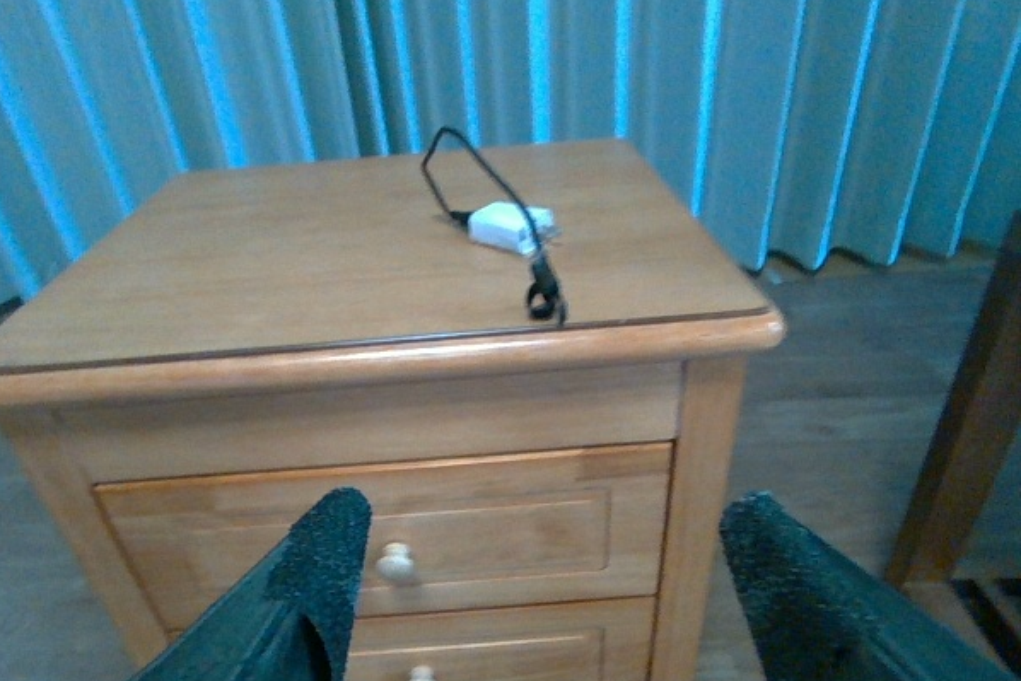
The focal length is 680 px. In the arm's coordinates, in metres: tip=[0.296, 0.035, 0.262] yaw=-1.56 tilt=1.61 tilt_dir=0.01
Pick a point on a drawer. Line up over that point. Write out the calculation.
Drawer: pixel (492, 519)
Where the gripper would land: below the image
Gap right in the image ~ -0.020 m
Gap up in the image ~ 0.270 m
Image right, in the arm's axes = (cos(yaw), sin(yaw)) = (cos(-1.56), sin(-1.56)) = (0.011, -1.000)
Image up, in the arm's axes = (-sin(yaw), cos(yaw)) = (1.000, 0.011)
Move = gap right * image right + gap up * image up = -0.020 * (0.011, -1.000) + 0.270 * (1.000, 0.011) = (0.270, 0.023) m
Goal = tip + move = (0.296, 0.035) + (0.270, 0.023) = (0.566, 0.058) m
Distance to move = sqrt(0.270**2 + 0.023**2) = 0.271 m
Lined up to begin with (within 0.02 m)? 0.271 >= 0.02, so no
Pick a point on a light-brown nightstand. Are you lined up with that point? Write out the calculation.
Light-brown nightstand: pixel (357, 263)
Where the gripper would land: below the image
Gap right in the image ~ -0.098 m
Gap up in the image ~ 0.361 m
Image right, in the arm's axes = (cos(yaw), sin(yaw)) = (cos(-1.56), sin(-1.56)) = (0.011, -1.000)
Image up, in the arm's axes = (-sin(yaw), cos(yaw)) = (1.000, 0.011)
Move = gap right * image right + gap up * image up = -0.098 * (0.011, -1.000) + 0.361 * (1.000, 0.011) = (0.360, 0.102) m
Goal = tip + move = (0.296, 0.035) + (0.360, 0.102) = (0.656, 0.137) m
Distance to move = sqrt(0.360**2 + 0.102**2) = 0.374 m
Lined up (within 0.02 m)? 0.374 >= 0.02, so no
